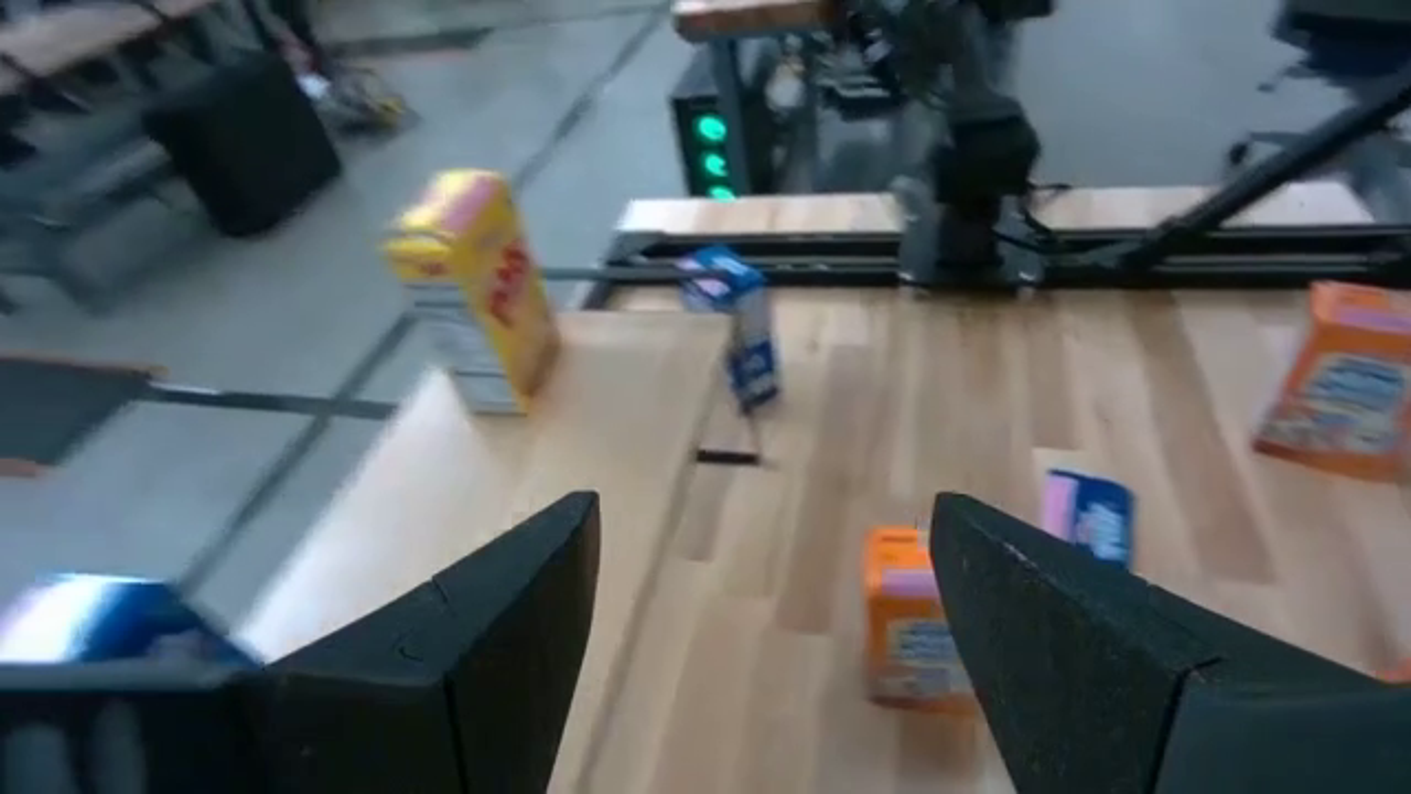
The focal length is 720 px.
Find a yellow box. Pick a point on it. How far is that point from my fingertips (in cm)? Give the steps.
Where the fingertips would meet: pixel (776, 528), depth ≈ 11.0 cm
Yellow box: pixel (457, 252), depth ≈ 35.7 cm
Forward = object depth - fingertip depth = 35.7 - 11.0 = 24.7 cm
Right of the fingertips ≈ -13.7 cm
Down from the fingertips ≈ -9.5 cm
Total distance = √(forward² + right² + down²) = √(24.7² + (-13.7)² + (-9.5)²) = 29.8 cm
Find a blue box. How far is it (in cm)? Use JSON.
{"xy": [728, 294], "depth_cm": 53.6}
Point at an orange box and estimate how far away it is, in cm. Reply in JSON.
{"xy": [1334, 422], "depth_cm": 46.0}
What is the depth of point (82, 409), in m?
2.302
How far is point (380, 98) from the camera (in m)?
3.807
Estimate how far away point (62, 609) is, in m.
0.214
